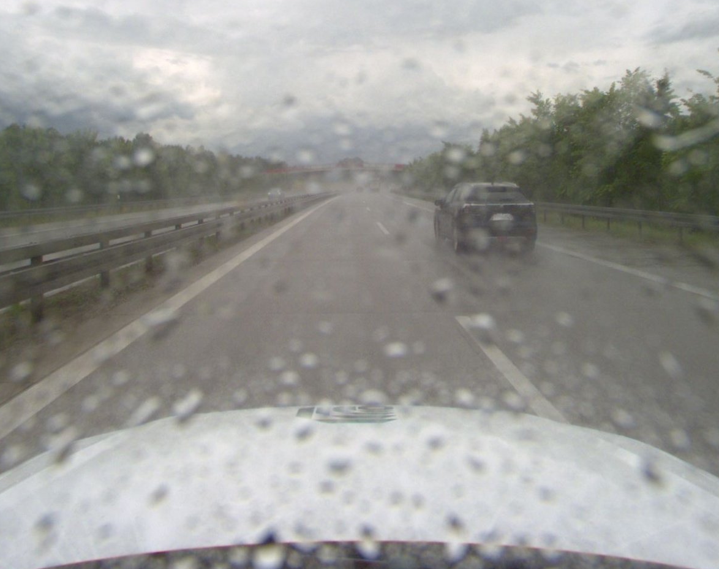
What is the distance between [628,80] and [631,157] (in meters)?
3.31

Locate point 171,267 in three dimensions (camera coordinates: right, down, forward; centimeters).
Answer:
(-364, -37, 1144)

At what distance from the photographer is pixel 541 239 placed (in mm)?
11283

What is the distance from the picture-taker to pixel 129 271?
11.5 meters

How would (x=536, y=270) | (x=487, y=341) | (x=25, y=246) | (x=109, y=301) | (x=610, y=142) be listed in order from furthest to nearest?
1. (x=610, y=142)
2. (x=536, y=270)
3. (x=109, y=301)
4. (x=25, y=246)
5. (x=487, y=341)

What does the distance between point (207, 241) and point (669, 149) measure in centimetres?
1472

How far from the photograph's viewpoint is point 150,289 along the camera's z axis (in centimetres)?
915

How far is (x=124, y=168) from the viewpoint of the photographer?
49.7 metres

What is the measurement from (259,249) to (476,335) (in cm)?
942

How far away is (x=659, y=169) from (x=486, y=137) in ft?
85.2

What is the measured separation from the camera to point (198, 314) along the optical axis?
7.12m

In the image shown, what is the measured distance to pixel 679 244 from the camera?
14.3 m

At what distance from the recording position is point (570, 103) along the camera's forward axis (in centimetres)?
3127

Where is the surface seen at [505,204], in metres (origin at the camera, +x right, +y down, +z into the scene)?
(2.73, -1.53, 11.23)

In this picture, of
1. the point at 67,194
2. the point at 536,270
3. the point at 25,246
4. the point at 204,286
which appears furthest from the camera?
the point at 67,194

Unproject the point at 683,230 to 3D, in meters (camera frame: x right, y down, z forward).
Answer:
(9.05, -1.59, 17.06)

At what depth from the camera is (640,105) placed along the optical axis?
73.3ft

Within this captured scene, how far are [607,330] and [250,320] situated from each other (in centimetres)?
381

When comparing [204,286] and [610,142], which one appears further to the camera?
[610,142]

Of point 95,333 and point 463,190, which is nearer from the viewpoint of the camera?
point 95,333

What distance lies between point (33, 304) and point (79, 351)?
176cm

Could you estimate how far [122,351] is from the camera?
5716mm

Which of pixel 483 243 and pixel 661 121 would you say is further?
pixel 661 121
